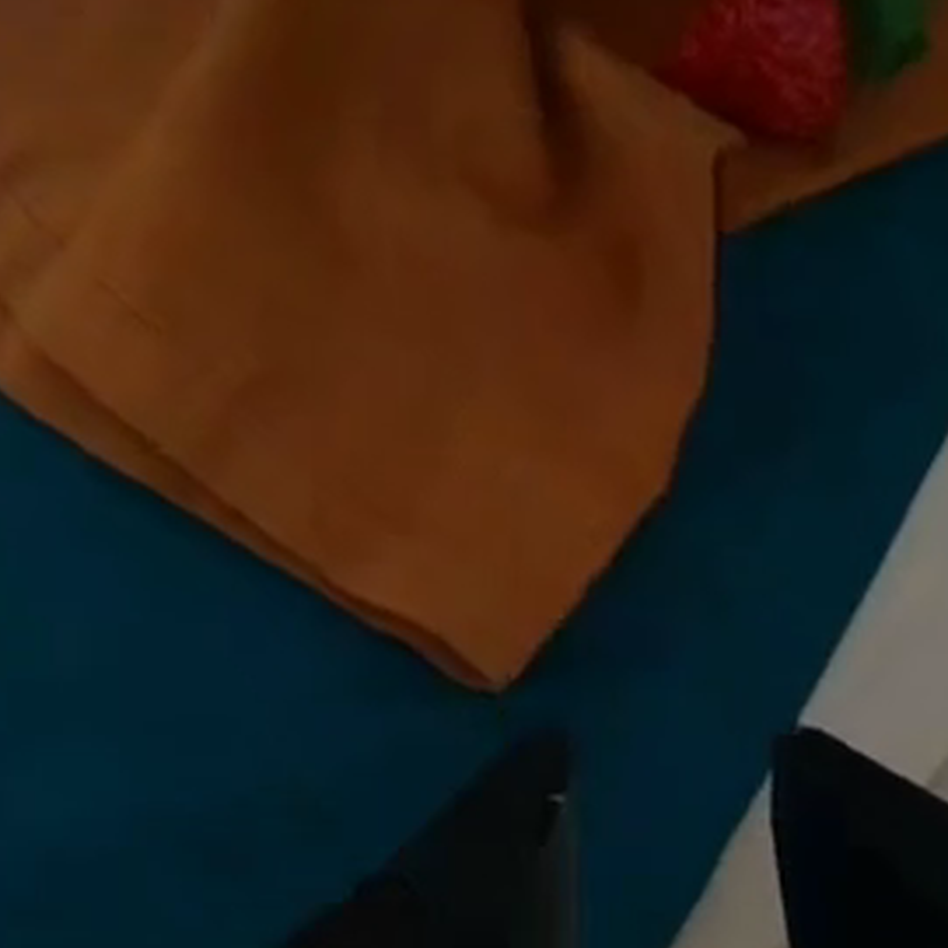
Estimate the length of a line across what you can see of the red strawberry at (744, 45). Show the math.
Actual size ≈ 2.9 cm
Edges: (680, 45), (848, 45)
Apparent size = 848 − 680 = 168 px
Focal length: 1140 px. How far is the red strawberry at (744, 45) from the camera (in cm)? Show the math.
Depth = focal length × actual size ÷ apparent size = 1140 × 2.9 ÷ 168 = 19.7 cm
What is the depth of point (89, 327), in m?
0.179
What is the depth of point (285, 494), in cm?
18.6
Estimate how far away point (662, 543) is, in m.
0.197
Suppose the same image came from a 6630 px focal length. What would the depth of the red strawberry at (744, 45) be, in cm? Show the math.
Depth = focal length × actual size ÷ apparent size = 6630 × 2.9 ÷ 168 = 114.4 cm
